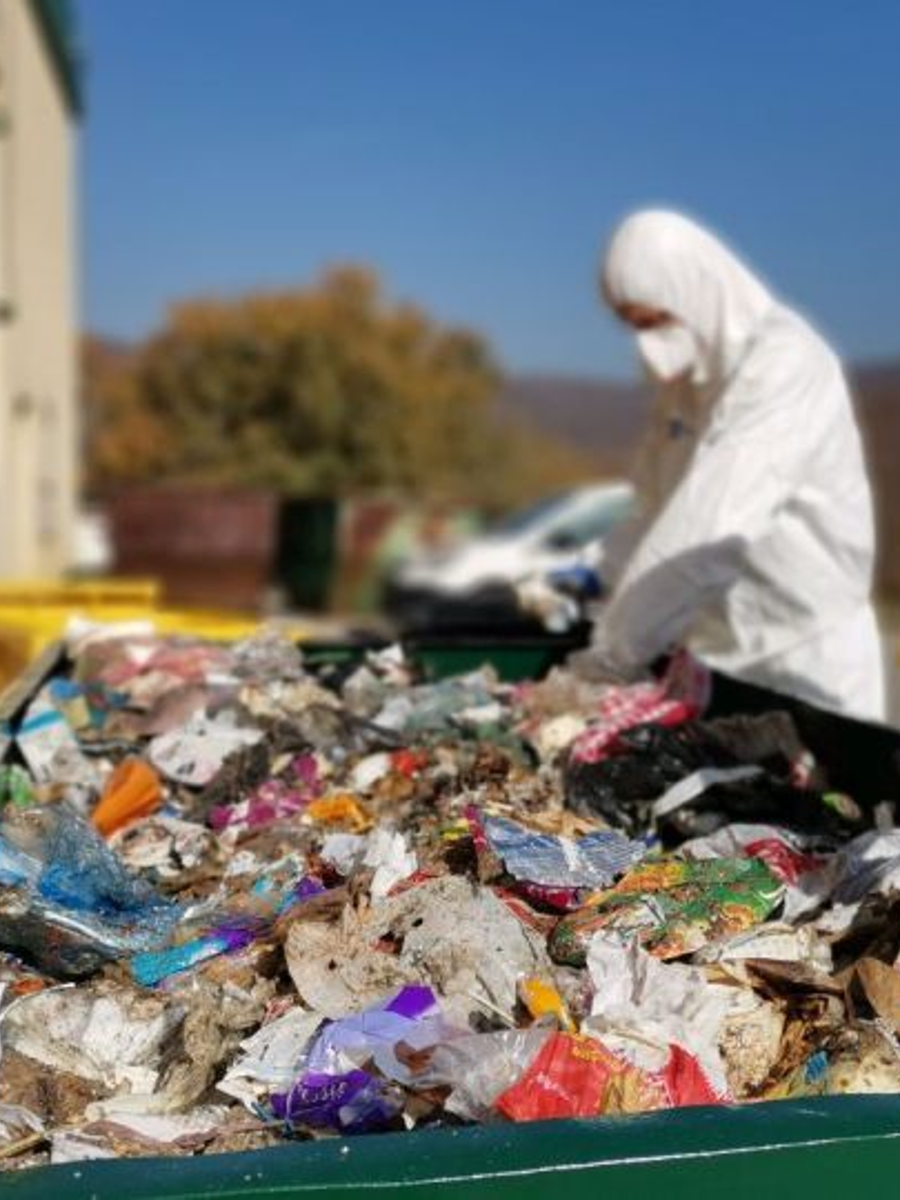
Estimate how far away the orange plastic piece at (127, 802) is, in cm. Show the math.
Endpoints: (90, 819), (161, 779)
Actual size ~ 13.1 cm
Apparent size = sqrt((161 - 90)**2 + (819 - 779)**2) = 81 px
Focal length ~ 1700 px
Depth = focal length * actual size / apparent size = 1700 * 13.1 / 81 = 274.9 cm
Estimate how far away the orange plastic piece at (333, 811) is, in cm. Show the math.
Endpoints: (305, 811), (370, 818)
Actual size ~ 9.9 cm
Apparent size = sqrt((370 - 305)**2 + (818 - 811)**2) = 65 px
Depth = focal length * actual size / apparent size = 1700 * 9.9 / 65 = 258.9 cm
